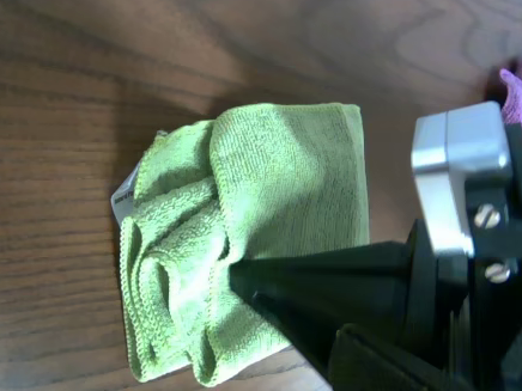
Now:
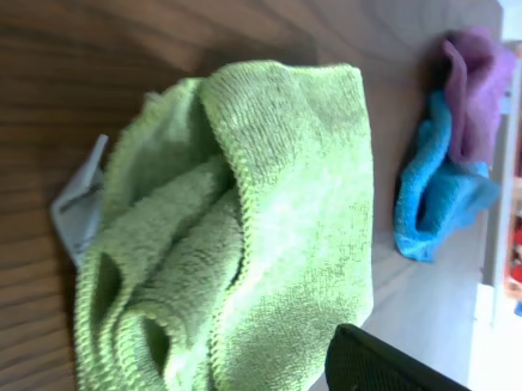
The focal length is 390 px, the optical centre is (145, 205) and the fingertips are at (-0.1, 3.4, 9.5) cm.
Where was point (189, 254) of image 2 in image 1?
[185, 228]
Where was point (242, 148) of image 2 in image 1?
[223, 169]
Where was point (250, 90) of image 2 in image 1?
[239, 128]
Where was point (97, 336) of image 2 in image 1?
[132, 275]
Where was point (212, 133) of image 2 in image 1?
[209, 158]
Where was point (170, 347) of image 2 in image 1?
[168, 281]
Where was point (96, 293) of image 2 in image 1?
[130, 249]
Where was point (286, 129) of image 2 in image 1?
[262, 155]
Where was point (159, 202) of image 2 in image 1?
[171, 196]
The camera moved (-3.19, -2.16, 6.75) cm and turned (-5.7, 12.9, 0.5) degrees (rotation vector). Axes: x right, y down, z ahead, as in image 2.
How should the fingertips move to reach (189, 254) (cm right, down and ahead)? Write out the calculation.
Same point in image 1: (185, 228)
Lens distortion: small
With the camera's turn undone = (185, 228) rotated by (5.7, -12.9, -0.5) degrees = (97, 189)
Parallax in x = 97 − 189 = -92 px
Pixels from centre = 97 − 145 = -48 px
Depth = (focal length × move right − pixels from centre × move ahead) ÷ parallax = (390 × (-3.19) − (-48) × 6.75) ÷ (-92) = (-1244.1 − (-324)) ÷ (-92) = -920.1 ÷ (-92) = 10.0 cm
Right of the camera = (x − centre x) × depth ÷ focal length = (189 − 145) × 10.0 ÷ 390 = 1.1 cm
Down from the camera = (y − centre y) × depth ÷ focal length = (254 − 205) × 10.0 ÷ 390 = 1.3 cm
From the fingertips = (right, down, depth) − fingertips = (1.1, 1.3, 10.0) − (-0.1, 3.4, 9.5) = (1.2, -2.1, 0.5) cm
Is that point where the fingertips would close? maybe
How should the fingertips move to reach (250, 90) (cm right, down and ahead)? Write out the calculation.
Same point in image 1: (239, 128)
Lens distortion: small
With the camera's turn undone = (239, 128) rotated by (5.7, -12.9, -0.5) degrees = (150, 89)
Parallax in x = 150 − 250 = -100 px
Pixels from centre = 150 − 145 = 5 px
Depth = (focal length × move right − pixels from centre × move ahead) ÷ parallax = (390 × (-3.19) − 5 × 6.75) ÷ (-100) = (-1244.1 − 33.75) ÷ (-100) = -1277.85 ÷ (-100) = 12.8 cm
Right of the camera = (x − centre x) × depth ÷ focal length = (250 − 145) × 12.8 ÷ 390 = 3.4 cm
Down from the camera = (y − centre y) × depth ÷ focal length = (90 − 205) × 12.8 ÷ 390 = -3.8 cm
From the fingertips = (right, down, depth) − fingertips = (3.4, -3.8, 12.8) − (-0.1, 3.4, 9.5) = (3.5, -7.2, 3.3) cm
Is that point where the fingertips would close? no
